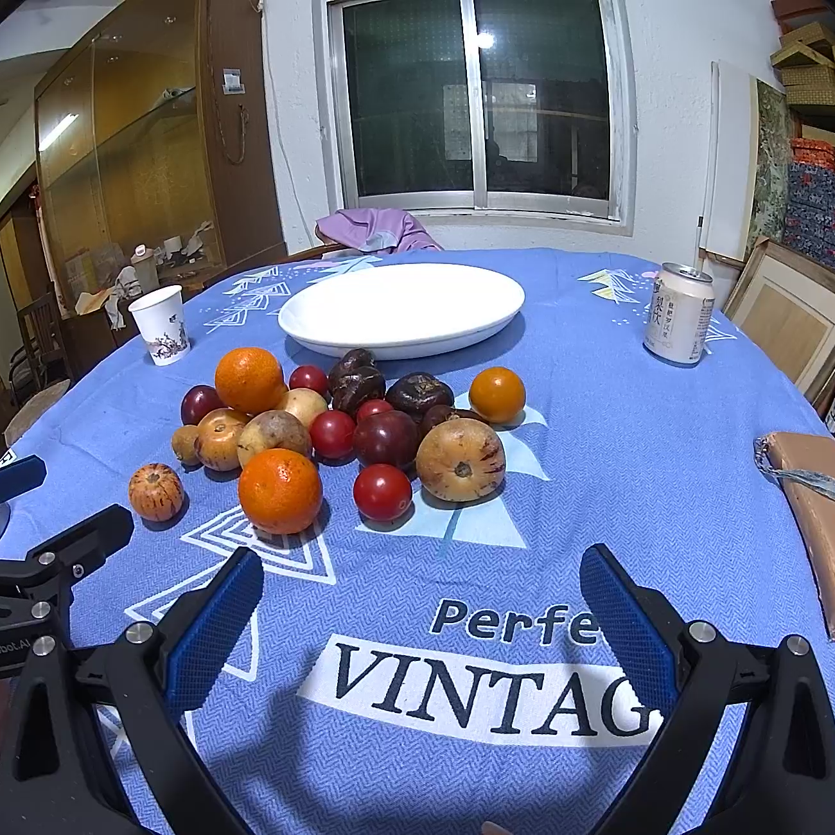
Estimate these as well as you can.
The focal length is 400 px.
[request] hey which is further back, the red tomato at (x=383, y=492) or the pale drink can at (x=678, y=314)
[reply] the pale drink can
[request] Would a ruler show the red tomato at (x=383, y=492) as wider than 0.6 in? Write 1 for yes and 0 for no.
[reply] 1
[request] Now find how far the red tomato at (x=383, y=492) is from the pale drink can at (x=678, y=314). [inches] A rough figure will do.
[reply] 12 in
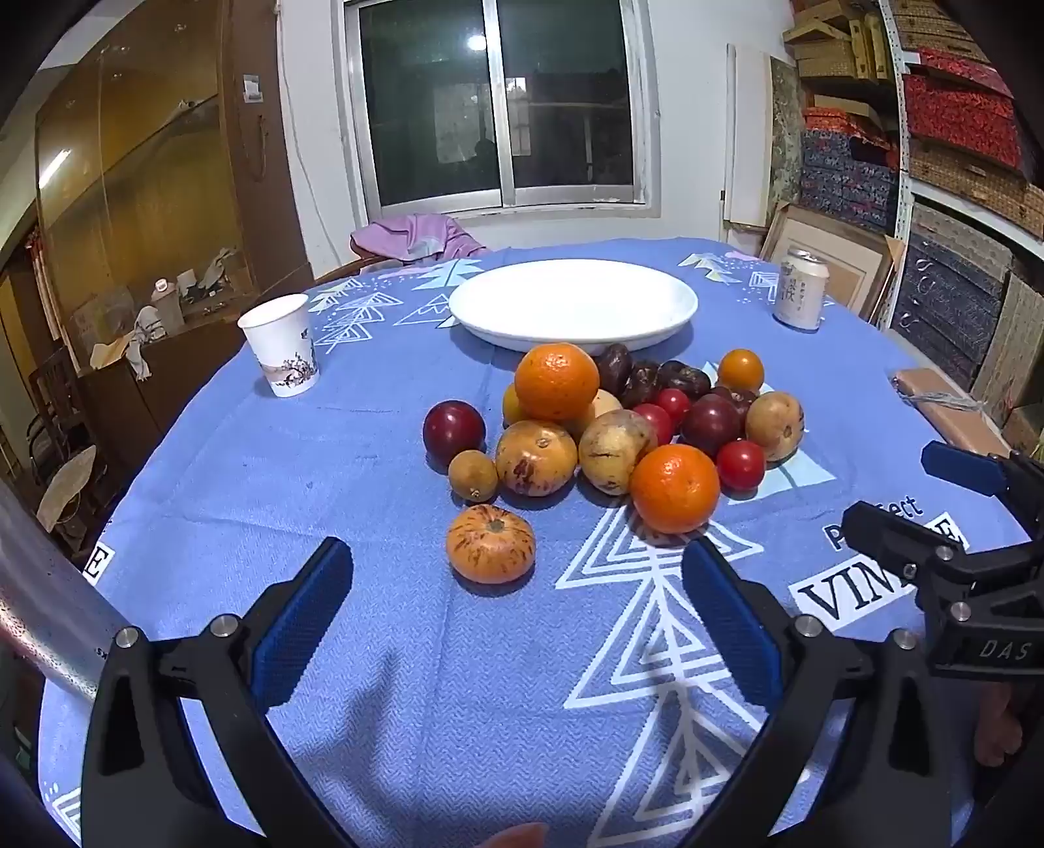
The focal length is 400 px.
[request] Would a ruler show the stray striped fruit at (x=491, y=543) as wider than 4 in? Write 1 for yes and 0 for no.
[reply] 0
